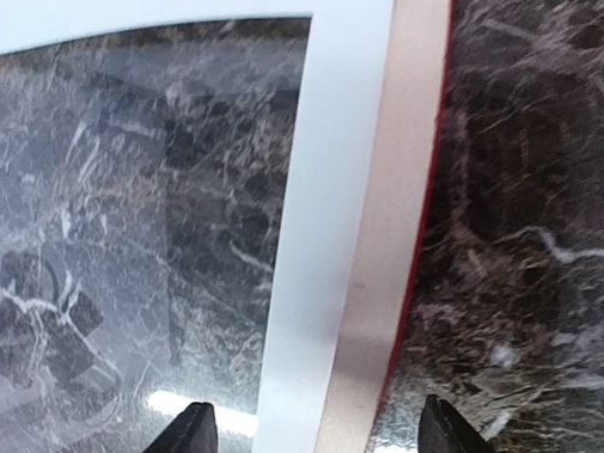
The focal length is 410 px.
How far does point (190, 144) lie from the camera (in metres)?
0.152

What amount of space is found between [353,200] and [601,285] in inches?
3.24

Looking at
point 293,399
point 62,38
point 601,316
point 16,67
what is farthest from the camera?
point 16,67

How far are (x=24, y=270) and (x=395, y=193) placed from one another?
208 mm

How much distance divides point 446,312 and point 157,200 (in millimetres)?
116

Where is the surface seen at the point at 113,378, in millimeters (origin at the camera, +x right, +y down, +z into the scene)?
(-90, 72, 173)

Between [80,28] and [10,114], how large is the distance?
0.086 meters

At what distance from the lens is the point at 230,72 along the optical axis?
5.70 inches

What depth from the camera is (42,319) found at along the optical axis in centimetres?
19.4

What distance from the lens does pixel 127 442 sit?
172mm

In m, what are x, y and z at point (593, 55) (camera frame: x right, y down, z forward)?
(0.091, -0.053, 0.098)

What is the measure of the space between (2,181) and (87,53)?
0.104 m

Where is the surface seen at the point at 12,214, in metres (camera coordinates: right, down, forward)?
(-0.174, -0.006, 0.204)

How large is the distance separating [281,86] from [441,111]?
0.056m

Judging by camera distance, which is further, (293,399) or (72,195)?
(72,195)

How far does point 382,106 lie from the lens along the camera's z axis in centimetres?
11.8

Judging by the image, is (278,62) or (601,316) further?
(278,62)

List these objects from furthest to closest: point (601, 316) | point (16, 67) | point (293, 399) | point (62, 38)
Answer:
point (16, 67) → point (62, 38) → point (293, 399) → point (601, 316)

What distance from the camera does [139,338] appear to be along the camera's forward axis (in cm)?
16.4

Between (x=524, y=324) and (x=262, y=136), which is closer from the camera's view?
(x=524, y=324)

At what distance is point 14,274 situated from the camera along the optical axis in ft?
0.671

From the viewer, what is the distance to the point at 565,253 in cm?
10.5

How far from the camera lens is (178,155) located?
154 millimetres
